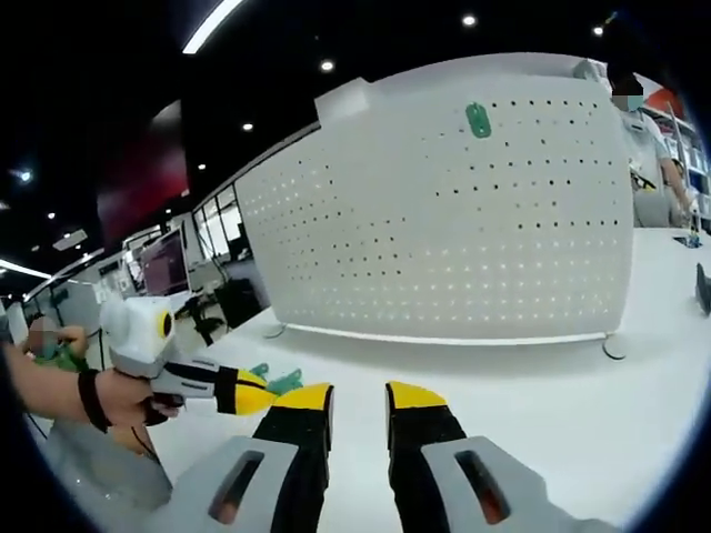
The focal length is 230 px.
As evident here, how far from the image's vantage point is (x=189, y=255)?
4989 millimetres

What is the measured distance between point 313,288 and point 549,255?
0.403m

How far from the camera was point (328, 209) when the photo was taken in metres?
0.366

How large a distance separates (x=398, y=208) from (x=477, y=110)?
0.572 ft

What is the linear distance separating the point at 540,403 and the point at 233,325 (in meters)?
3.001

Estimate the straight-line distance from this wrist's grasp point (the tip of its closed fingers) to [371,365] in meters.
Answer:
0.240

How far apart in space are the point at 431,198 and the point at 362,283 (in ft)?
0.587

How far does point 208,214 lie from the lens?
205.44 inches

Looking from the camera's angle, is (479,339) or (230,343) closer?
(479,339)

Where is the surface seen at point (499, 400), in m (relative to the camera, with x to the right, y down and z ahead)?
(0.166, 0.150, 0.213)

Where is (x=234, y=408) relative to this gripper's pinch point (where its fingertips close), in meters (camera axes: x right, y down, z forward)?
(-0.126, 0.068, 0.041)

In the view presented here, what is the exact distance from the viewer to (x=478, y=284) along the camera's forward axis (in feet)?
0.965

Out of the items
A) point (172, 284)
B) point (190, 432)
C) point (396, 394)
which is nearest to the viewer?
point (396, 394)

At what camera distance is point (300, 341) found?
474mm

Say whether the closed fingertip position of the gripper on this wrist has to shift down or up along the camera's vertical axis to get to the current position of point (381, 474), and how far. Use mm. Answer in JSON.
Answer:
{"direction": "down", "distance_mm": 143}

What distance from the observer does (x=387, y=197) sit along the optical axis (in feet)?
1.023

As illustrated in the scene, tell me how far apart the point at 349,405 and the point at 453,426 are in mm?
247

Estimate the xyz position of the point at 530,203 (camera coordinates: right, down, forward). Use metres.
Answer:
(0.208, -0.086, 0.221)

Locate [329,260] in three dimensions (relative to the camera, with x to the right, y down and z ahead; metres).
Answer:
(-0.052, -0.024, 0.405)

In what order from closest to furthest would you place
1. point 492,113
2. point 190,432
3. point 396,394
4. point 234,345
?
point 396,394
point 492,113
point 190,432
point 234,345

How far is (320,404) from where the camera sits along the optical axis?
79 mm

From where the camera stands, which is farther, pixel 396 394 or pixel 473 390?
pixel 473 390

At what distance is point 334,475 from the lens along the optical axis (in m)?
0.176

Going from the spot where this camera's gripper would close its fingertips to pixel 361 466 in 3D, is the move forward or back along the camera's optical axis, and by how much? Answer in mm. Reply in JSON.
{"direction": "forward", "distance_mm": 55}

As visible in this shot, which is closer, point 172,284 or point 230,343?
point 230,343

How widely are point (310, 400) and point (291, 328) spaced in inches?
19.23

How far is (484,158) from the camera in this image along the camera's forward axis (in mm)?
229
